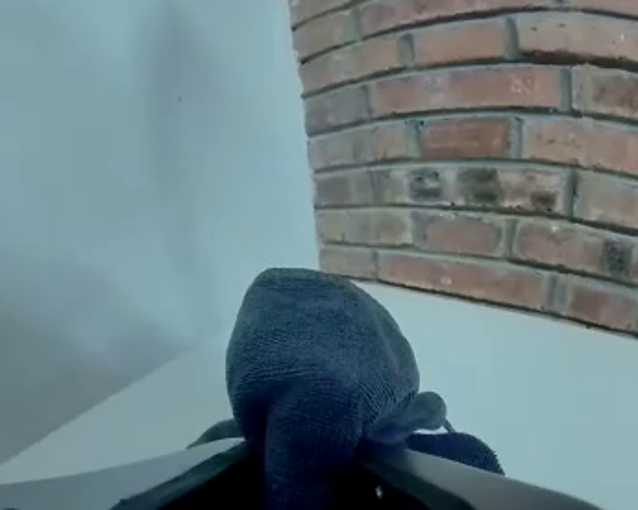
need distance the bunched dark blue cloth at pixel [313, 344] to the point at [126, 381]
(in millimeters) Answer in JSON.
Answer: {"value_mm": 312}
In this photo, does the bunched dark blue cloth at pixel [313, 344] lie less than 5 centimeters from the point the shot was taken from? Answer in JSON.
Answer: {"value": false}
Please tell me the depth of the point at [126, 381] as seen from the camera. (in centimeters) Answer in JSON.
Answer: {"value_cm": 26.1}
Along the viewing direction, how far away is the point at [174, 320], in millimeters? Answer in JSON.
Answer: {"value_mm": 313}
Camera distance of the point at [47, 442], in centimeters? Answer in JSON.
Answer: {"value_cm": 16.3}
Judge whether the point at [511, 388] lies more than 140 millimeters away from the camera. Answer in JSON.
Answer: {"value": true}
